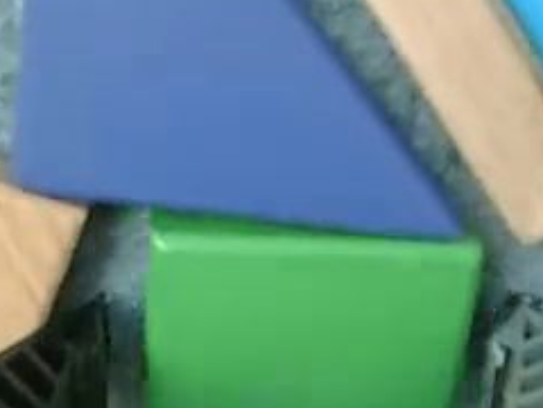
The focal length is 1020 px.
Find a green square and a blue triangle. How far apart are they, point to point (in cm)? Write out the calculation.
Green square: pixel (306, 350), depth ≈ 11.2 cm
Blue triangle: pixel (184, 89), depth ≈ 10.2 cm
Offset in the image plane ≈ 3.1 cm
Depth offset = 11.2 - 10.2 = 1.0 cm
Distance = √(offset in the image plane² + depth offset²) = √(3.1² + 1.0²) = 3.3 cm
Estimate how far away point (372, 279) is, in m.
0.109
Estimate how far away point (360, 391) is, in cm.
11.4
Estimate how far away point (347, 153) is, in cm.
10.3
